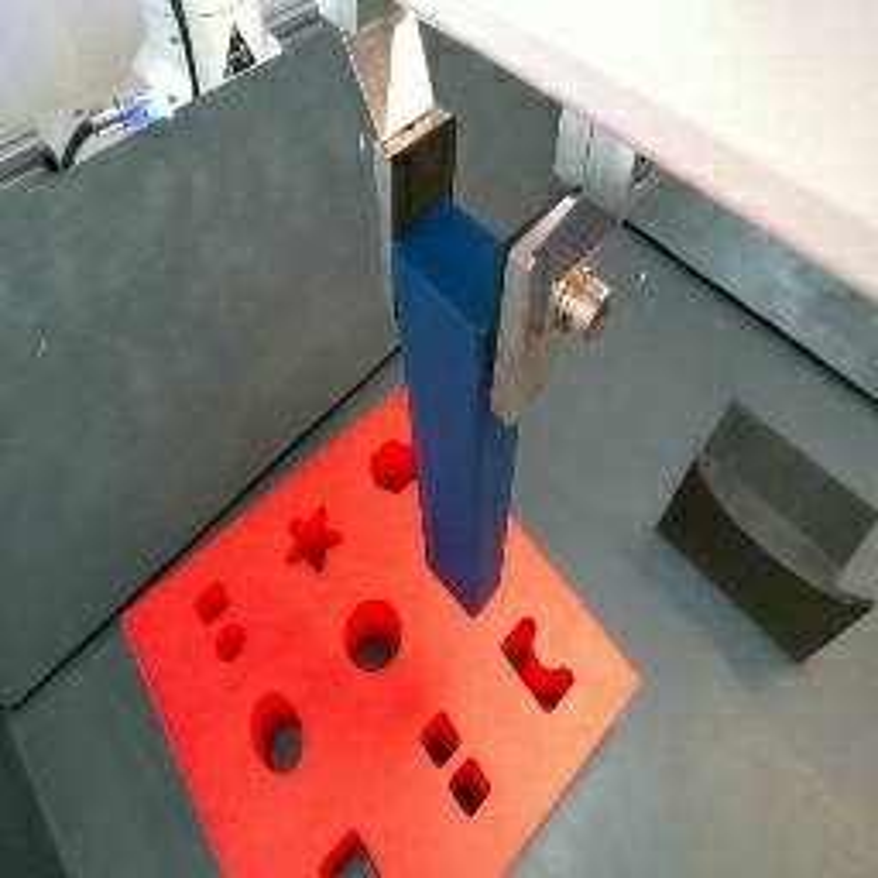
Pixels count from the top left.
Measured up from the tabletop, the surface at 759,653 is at 0.00 m.
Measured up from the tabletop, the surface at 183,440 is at 0.04 m.
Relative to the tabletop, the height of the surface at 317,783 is 0.05 m.
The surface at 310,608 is 0.05 m above the tabletop.
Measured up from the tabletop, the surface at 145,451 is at 0.05 m.
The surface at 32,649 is 0.02 m above the tabletop.
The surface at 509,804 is 0.05 m above the tabletop.
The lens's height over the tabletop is 0.37 m.
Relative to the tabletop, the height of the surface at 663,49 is 0.34 m.
